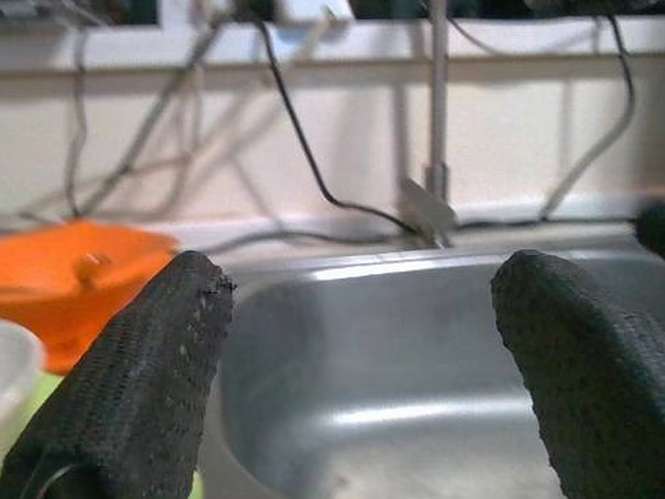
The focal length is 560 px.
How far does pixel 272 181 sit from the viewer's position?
62.9 cm

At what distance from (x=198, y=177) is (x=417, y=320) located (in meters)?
0.29

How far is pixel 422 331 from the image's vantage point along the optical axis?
1.920 feet

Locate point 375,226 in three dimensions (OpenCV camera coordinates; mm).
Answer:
(49, -26, 642)

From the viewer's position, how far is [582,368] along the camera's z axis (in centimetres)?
7.5

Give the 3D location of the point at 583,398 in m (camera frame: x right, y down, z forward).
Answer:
(0.034, 0.020, 0.074)

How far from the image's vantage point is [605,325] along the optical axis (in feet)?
0.24

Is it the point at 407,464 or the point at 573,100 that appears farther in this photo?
the point at 573,100

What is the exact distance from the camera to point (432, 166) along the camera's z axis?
58.9cm

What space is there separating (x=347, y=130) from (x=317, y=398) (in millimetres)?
295

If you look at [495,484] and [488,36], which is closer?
[495,484]

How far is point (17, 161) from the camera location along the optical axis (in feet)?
1.87

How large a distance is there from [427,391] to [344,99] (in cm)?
33.2

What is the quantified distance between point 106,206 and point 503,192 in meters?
0.47

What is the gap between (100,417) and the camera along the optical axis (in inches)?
2.35

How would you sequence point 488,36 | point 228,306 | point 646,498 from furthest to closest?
point 488,36, point 228,306, point 646,498

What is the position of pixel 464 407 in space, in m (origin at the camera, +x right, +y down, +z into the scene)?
(0.142, 0.171, 0.600)

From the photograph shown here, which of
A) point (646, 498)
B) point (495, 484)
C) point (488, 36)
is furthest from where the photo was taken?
point (488, 36)

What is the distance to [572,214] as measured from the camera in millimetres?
692

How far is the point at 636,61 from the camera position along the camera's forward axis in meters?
0.65

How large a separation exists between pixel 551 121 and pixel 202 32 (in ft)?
1.36

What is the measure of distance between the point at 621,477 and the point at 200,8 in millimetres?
595
